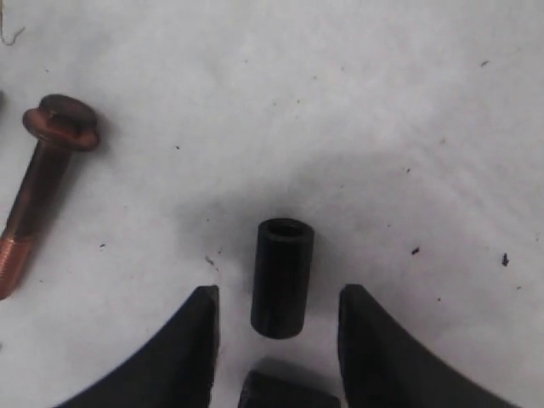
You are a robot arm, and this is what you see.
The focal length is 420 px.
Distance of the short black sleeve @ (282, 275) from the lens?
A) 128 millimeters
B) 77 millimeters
A) 128 millimeters
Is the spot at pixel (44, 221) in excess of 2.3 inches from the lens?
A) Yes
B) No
A) Yes
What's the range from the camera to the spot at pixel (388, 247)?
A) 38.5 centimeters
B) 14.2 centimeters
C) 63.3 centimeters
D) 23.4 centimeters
B) 14.2 centimeters
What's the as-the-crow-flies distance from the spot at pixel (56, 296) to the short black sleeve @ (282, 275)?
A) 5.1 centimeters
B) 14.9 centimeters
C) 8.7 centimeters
C) 8.7 centimeters
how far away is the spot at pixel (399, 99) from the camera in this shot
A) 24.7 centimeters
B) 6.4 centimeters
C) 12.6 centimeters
C) 12.6 centimeters
